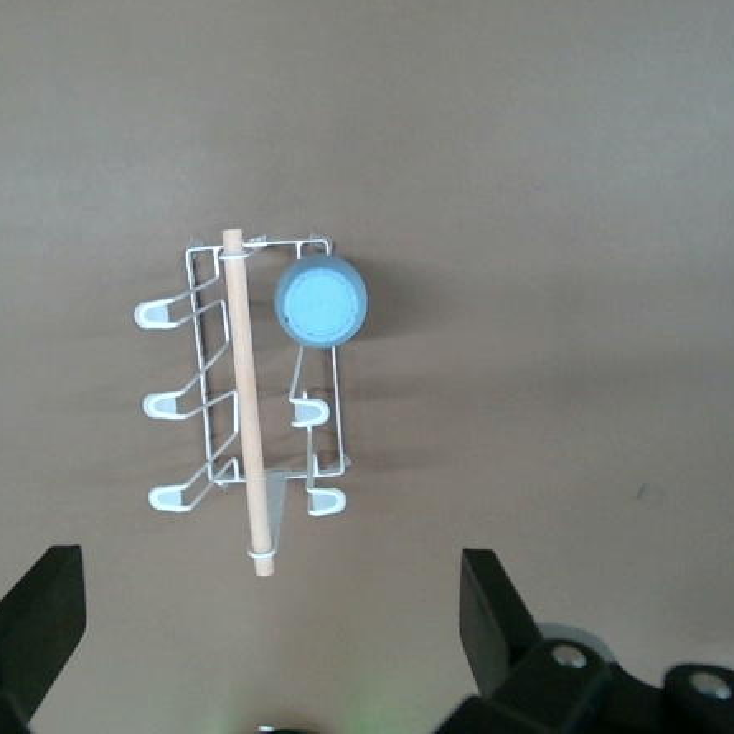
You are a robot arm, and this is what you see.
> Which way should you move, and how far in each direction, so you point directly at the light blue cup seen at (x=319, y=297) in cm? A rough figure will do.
The move is 1 centimetre to the right and 7 centimetres up.
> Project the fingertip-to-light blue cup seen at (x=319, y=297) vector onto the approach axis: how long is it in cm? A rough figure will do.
28 centimetres.
